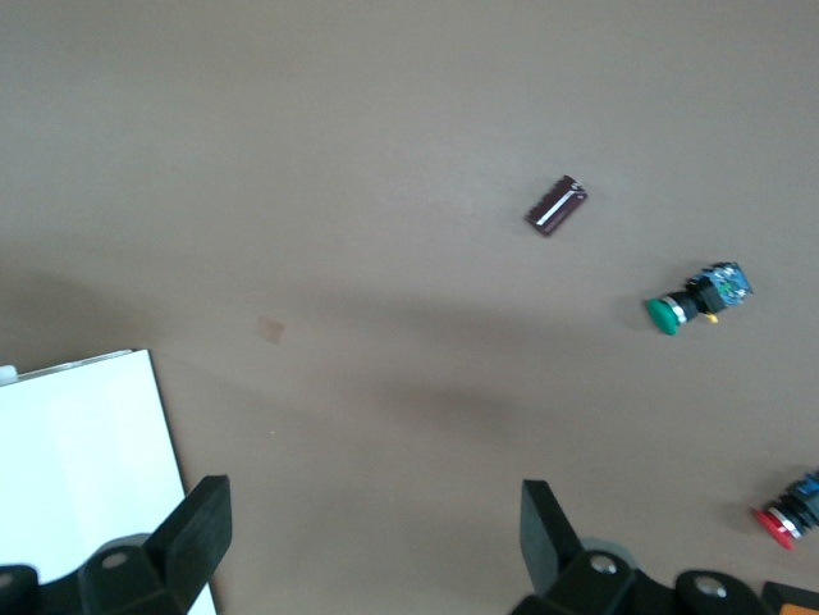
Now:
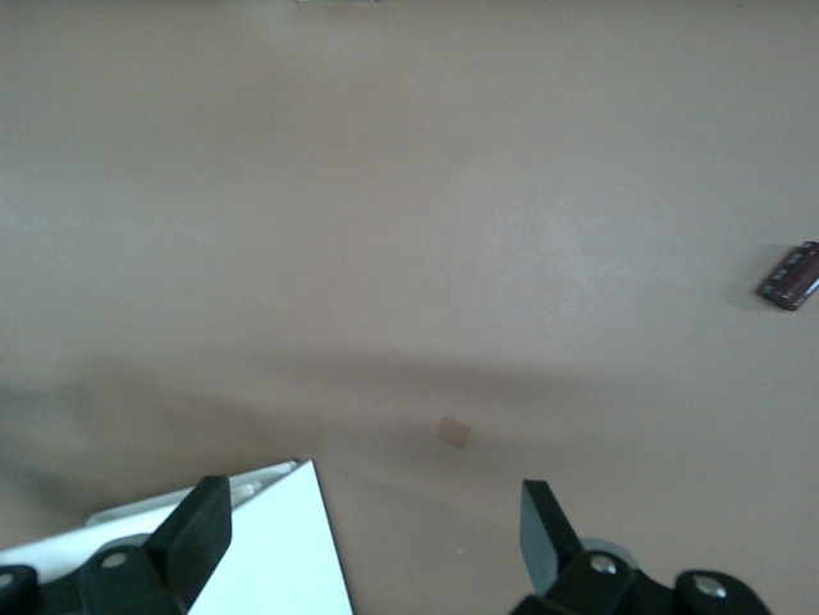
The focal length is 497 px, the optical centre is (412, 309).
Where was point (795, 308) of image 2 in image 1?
[547, 234]
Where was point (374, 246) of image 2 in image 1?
[202, 155]
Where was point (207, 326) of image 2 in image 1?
[52, 222]
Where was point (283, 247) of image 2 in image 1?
[120, 151]
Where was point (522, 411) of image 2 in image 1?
[327, 314]
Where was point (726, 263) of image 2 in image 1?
[503, 190]
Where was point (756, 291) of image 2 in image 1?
[524, 217]
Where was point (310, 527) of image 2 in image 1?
[134, 404]
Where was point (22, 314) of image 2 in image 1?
out of view
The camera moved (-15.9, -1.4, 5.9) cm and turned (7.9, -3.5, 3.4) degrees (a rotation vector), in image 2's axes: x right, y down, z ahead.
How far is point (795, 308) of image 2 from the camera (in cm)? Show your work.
Same point in image 1: (547, 234)
Lens distortion: small
Without the rotation = (547, 234) rotated by (-7.9, 3.5, -3.4) degrees = (576, 294)
Disparity in x = 576 - 795 = -219 px
Pixels from centre = 576 - 412 = 164 px
Depth = (focal length * move right - pixels from centre * move ahead) / disparity = (497 * (-15.9) - 164 * 5.9) / (-219) = (-7902.3 - 967.6) / (-219) = -8869.9 / (-219) = 40.5 cm
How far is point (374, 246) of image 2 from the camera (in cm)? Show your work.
Same point in image 1: (202, 155)
Lens distortion: small
Without the rotation = (202, 155) rotated by (-7.9, 3.5, -3.4) degrees = (236, 241)
Disparity in x = 236 - 374 = -138 px
Pixels from centre = 236 - 412 = -176 px
Depth = (focal length * move right - pixels from centre * move ahead) / disparity = (497 * (-15.9) - (-176) * 5.9) / (-138) = (-7902.3 - (-1038.4)) / (-138) = -6863.9 / (-138) = 49.7 cm
